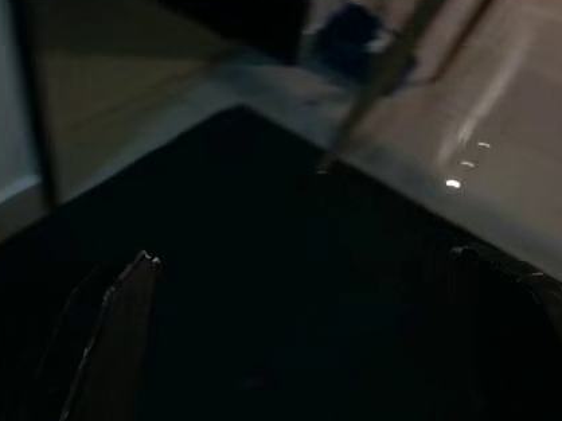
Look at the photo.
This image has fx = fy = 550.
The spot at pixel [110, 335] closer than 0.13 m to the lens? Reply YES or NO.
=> YES
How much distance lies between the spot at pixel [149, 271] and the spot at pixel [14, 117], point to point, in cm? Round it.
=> About 86 cm
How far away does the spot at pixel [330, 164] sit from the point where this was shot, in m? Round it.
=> About 1.19 m
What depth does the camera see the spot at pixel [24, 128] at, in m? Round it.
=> About 0.88 m
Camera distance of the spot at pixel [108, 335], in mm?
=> About 79 mm
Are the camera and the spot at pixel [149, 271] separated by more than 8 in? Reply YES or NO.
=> NO
